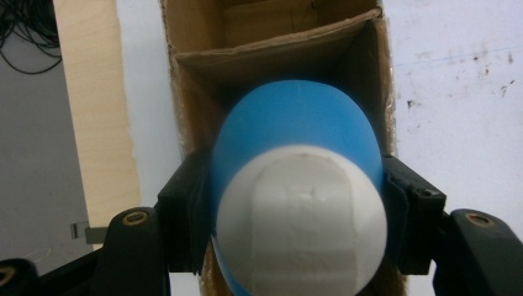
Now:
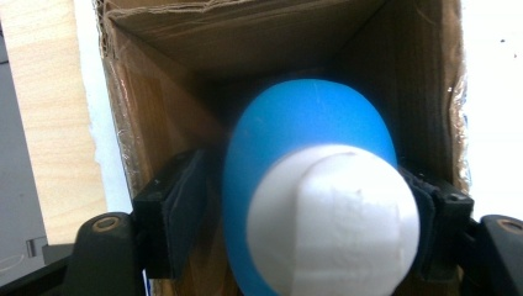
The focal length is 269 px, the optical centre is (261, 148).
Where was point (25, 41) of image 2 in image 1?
[78, 57]
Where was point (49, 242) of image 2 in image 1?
[91, 225]
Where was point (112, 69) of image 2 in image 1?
[176, 88]
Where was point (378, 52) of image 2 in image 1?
[351, 74]
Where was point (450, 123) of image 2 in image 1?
[385, 123]
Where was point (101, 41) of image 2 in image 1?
[170, 71]
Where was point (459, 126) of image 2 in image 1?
[390, 125]
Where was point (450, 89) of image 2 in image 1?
[384, 101]
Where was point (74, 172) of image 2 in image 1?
[114, 166]
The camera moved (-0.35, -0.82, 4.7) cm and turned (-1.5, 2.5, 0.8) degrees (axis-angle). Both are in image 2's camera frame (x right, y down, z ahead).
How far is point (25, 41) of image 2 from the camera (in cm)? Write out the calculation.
Match in image 1: (78, 57)
Lens distortion: small
Corrected for the turn = (78, 57) rotated by (1.5, -2.5, -0.8) degrees = (57, 49)
Disparity in x = 57 - 25 = 32 px
Pixels from centre = 57 - 261 = -204 px
Depth = (focal length * move right - pixels from centre * move ahead) / disparity = (269 * (-0.35) - (-204) * 4.7) / 32 = (-94.15 - (-958.8)) / 32 = 864.65 / 32 = 27.0 cm
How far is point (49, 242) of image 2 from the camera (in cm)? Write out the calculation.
Match in image 1: (91, 225)
Lens distortion: small
Corrected for the turn = (91, 225) rotated by (1.5, -2.5, -0.8) degrees = (77, 222)
Disparity in x = 77 - 49 = 28 px
Pixels from centre = 77 - 261 = -184 px
Depth = (focal length * move right - pixels from centre * move ahead) / disparity = (269 * (-0.35) - (-184) * 4.7) / 28 = (-94.15 - (-864.8)) / 28 = 770.65 / 28 = 27.5 cm
